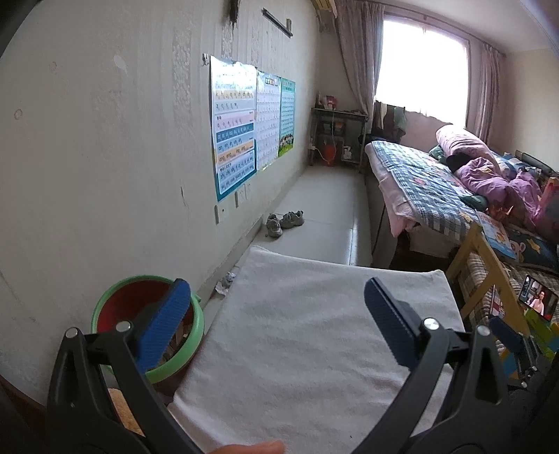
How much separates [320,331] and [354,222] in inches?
50.01

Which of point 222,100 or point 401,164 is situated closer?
point 222,100

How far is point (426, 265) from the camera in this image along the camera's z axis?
70.4 centimetres

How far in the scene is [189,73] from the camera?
1.680 ft

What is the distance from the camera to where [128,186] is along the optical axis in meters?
0.434

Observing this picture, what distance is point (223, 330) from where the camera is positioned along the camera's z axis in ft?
1.112

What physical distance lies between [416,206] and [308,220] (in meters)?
0.882

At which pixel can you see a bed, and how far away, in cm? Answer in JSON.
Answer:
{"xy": [429, 181], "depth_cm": 99.1}

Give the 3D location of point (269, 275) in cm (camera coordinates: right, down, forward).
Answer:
(-2.0, 12.2, 46.5)

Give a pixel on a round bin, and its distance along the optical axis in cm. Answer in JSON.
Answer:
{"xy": [115, 301], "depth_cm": 34.2}

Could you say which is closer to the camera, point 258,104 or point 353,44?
point 258,104

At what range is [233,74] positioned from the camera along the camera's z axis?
0.727 metres

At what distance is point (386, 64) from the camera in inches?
79.40

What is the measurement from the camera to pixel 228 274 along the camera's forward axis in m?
1.005

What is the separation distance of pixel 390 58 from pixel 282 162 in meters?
2.251

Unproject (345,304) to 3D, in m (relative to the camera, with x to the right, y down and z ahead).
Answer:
(0.135, 0.171, 0.397)

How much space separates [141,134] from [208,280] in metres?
0.664

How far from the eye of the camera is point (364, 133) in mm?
2309

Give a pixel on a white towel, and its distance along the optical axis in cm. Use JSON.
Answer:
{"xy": [314, 335], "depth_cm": 33.9}

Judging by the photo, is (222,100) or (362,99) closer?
(222,100)
